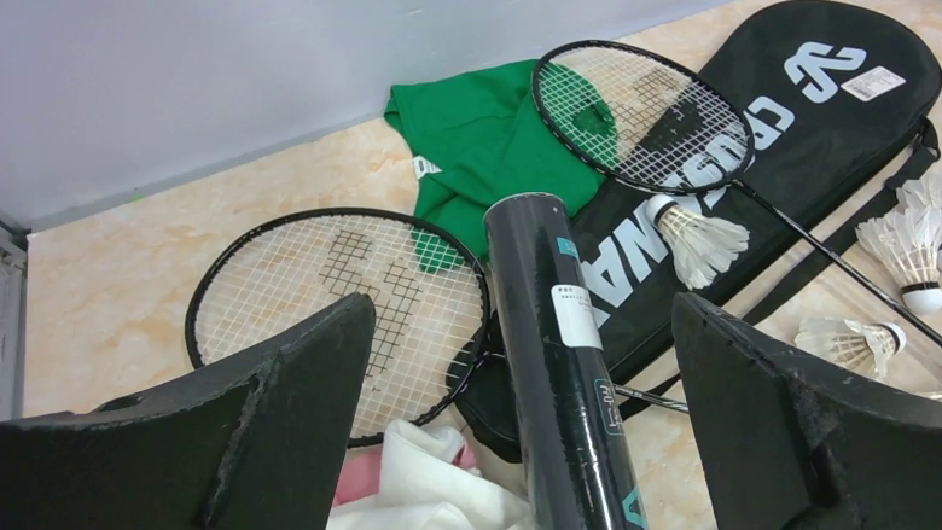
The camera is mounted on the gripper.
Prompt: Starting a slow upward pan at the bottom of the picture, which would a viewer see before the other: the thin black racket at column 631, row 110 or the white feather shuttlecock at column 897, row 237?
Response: The white feather shuttlecock.

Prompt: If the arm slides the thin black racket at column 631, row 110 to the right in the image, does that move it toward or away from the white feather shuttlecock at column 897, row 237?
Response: Toward.

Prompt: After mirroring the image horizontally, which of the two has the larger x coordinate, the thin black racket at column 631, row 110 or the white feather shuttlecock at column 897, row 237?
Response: The thin black racket.

